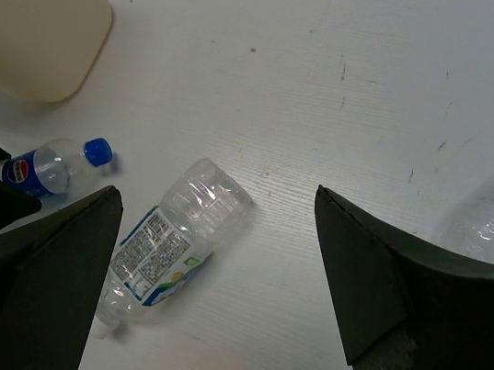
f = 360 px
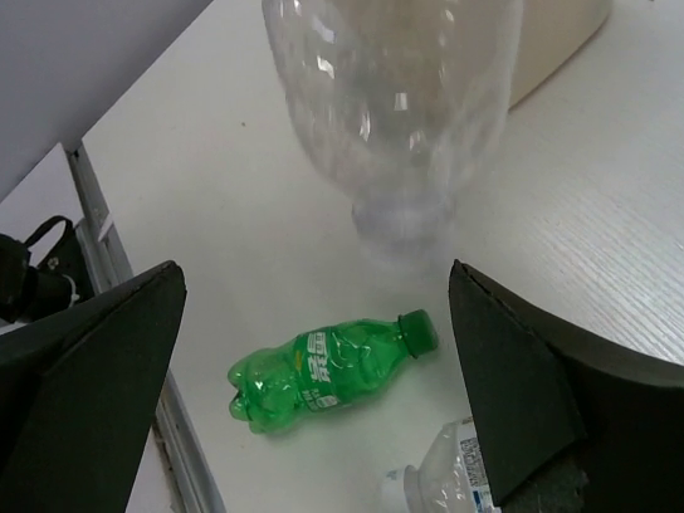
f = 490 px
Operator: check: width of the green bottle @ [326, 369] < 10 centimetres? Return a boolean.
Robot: True
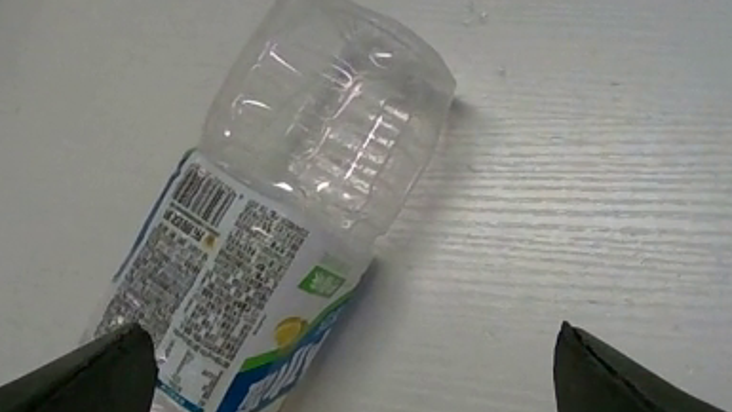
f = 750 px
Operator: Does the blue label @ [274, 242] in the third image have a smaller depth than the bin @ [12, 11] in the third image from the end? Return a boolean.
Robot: True
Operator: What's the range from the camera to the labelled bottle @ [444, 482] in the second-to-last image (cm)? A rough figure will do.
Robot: 27
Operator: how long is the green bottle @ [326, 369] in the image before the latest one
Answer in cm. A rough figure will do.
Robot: 16
